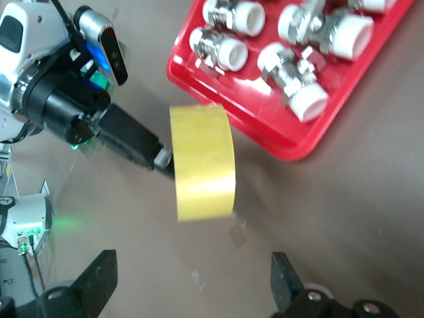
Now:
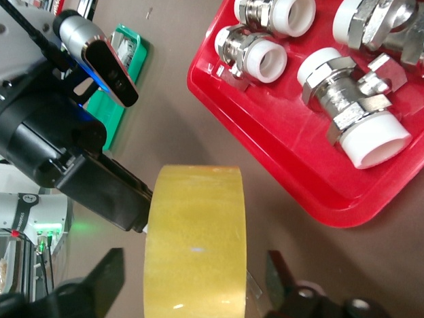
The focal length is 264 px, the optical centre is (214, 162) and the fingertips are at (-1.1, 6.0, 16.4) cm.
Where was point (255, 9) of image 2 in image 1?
[221, 15]
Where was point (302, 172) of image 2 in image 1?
[266, 129]
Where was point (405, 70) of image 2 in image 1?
[324, 57]
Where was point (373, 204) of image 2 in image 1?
[312, 141]
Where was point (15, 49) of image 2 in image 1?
[47, 37]
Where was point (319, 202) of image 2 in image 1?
[279, 146]
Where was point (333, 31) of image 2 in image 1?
[279, 32]
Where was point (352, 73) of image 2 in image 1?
[293, 60]
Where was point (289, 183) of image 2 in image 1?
[257, 137]
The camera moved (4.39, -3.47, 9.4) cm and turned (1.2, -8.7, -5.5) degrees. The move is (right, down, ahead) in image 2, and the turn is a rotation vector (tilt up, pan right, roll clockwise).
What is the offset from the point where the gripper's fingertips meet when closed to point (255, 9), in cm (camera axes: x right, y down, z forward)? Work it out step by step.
Match in image 1: (221, 15)
Lens distortion: small
Without the rotation = (221, 15) rotated by (-1.2, 8.7, 5.5) degrees = (275, 23)
Disparity in x = 275 − 255 = 20 px
Pixels from centre = 275 − 214 = 61 px
Depth = (focal length × move right − pixels from centre × move ahead) / disparity = (264 × 4.39 − 61 × 9.4) / 20 = (1158.96 − 573.4) / 20 = 585.56 / 20 = 29.3 cm
Right of the camera ≈ 4.7 cm
Down from the camera ≈ -17.1 cm
From the fingertips = (right, down, depth) − fingertips = (4.7, -17.1, 29.3) − (-1.1, 6.0, 16.4) = (5.8, -23.1, 12.9) cm
If I closed now, would that point be between the fingertips? no
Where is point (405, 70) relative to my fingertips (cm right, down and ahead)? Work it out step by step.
Match in image 1: (324, 57)
Lens distortion: small, but the shift is too small to rely on once the turn is undone
Depth by eye ≈ 18.8 cm
Right of the camera ≈ 13.8 cm
Down from the camera ≈ -6.6 cm
From the fingertips = (right, down, depth) − fingertips = (13.8, -6.6, 18.8) − (-1.1, 6.0, 16.4) = (14.9, -12.6, 2.4) cm
If I closed now, would that point be between the fingertips? no
